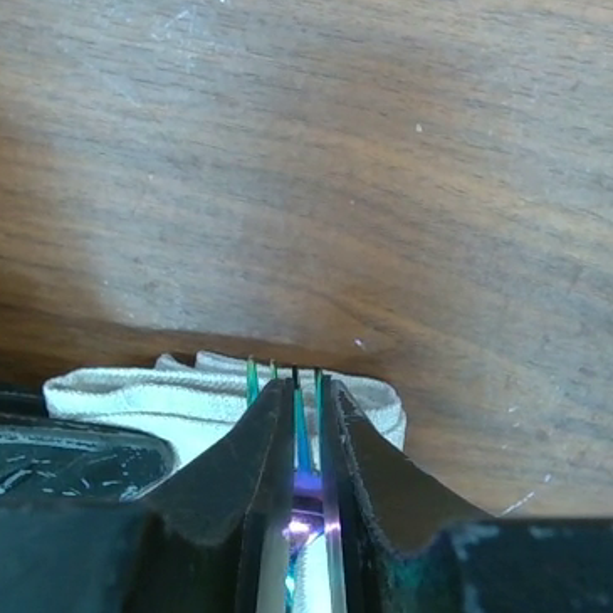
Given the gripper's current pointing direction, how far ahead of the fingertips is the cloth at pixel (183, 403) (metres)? 0.010 m
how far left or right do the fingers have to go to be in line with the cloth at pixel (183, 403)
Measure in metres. 0.031 m left
